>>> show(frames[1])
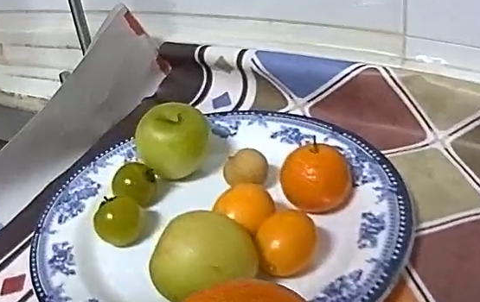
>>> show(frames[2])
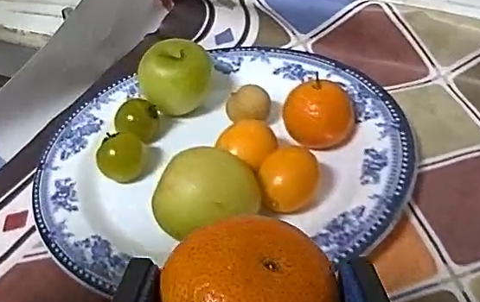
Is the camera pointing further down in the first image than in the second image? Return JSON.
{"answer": "no"}

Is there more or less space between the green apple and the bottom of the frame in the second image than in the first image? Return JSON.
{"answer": "more"}

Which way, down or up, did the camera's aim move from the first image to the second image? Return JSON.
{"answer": "down"}

